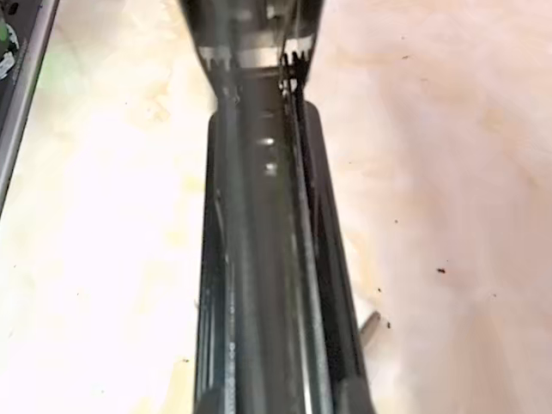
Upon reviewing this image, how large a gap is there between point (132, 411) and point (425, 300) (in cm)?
16.2

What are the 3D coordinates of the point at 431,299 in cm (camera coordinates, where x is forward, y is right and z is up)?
(33.8, 8.7, -4.5)

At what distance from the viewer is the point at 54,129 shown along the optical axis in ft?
1.285

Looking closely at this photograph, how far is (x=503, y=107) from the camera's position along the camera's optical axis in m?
0.424

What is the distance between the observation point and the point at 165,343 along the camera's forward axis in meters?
0.317

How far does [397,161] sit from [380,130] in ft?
0.085

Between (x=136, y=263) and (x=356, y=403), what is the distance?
0.275 m

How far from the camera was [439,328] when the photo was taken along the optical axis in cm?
32.9

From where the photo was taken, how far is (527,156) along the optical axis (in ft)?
1.308

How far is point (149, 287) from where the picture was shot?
1.096 feet

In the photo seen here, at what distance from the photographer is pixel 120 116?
401 millimetres

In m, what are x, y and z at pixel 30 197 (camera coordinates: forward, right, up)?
(0.361, -0.151, 0.008)

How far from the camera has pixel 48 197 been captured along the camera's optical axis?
0.362 metres

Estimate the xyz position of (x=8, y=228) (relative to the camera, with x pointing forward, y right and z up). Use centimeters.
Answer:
(34.9, -15.8, -0.9)

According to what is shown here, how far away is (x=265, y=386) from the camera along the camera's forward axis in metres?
0.080

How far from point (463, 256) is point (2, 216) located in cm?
27.5
